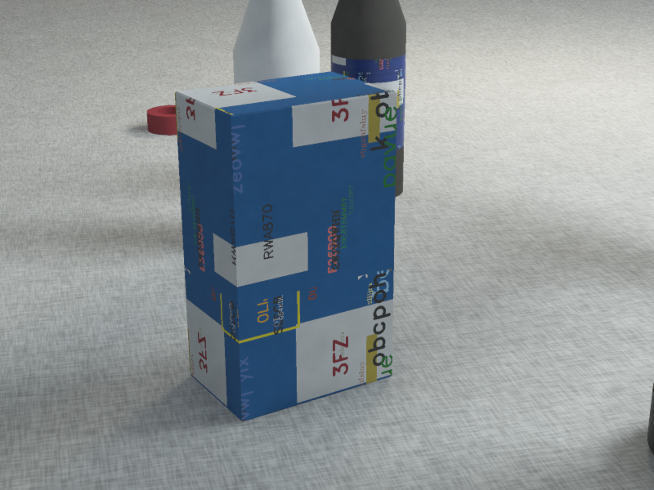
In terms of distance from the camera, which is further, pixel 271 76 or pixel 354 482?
pixel 271 76

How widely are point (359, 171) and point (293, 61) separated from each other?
0.21 meters

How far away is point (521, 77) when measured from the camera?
1.33m

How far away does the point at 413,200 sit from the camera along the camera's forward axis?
879mm

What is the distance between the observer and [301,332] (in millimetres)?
547

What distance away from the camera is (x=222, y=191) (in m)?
0.51

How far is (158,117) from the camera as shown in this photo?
1.07 m

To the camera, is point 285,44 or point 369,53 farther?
point 369,53

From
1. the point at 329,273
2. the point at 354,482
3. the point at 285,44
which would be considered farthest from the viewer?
the point at 285,44

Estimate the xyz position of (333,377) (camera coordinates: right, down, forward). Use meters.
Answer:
(0.003, 0.069, 0.567)

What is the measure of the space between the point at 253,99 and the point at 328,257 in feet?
0.29

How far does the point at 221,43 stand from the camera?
5.132 feet

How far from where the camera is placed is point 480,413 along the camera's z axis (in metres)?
0.55

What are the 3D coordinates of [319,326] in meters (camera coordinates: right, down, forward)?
(-0.004, 0.041, 0.552)

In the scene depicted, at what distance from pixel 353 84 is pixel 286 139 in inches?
2.41

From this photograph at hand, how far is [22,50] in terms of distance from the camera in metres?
1.52

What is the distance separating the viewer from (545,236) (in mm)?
798

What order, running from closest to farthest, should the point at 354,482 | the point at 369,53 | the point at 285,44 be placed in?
the point at 354,482 < the point at 285,44 < the point at 369,53

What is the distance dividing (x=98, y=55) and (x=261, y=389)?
3.400 ft

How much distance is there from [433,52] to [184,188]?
3.260ft

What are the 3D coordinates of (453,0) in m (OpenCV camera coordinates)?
(0.230, -0.446, 1.975)

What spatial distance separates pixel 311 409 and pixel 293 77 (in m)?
0.17

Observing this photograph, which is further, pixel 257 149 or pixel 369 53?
pixel 369 53
